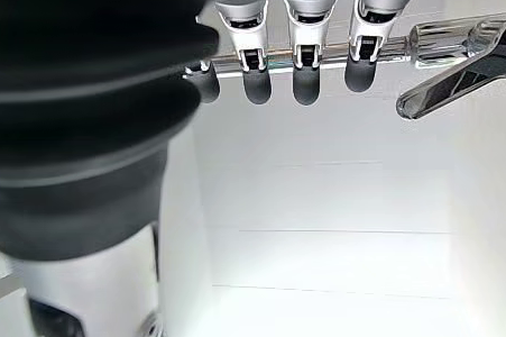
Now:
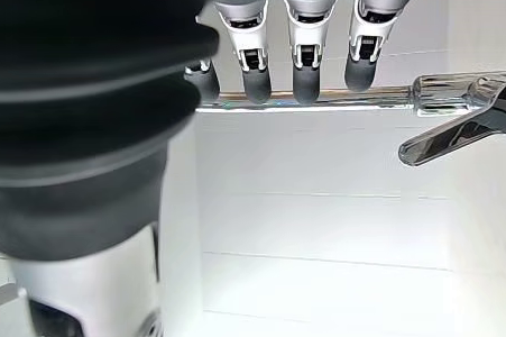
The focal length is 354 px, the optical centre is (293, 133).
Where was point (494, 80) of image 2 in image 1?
[496, 21]
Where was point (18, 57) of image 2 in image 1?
on the gripper
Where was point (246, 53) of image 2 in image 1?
on the gripper
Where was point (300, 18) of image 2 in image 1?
on the gripper
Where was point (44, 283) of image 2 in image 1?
on the gripper
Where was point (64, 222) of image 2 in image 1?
on the gripper
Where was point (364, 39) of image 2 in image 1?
on the gripper
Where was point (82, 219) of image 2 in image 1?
on the gripper
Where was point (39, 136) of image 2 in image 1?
on the gripper
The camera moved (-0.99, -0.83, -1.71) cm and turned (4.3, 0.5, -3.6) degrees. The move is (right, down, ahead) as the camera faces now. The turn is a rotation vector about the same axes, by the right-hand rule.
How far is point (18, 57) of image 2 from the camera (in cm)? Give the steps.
Same point in image 1: it moves with the camera, so can't triangulate
Depth ≈ 4.8 cm
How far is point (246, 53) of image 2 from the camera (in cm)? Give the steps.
Same point in image 1: it moves with the camera, so can't triangulate
Depth ≈ 18.5 cm
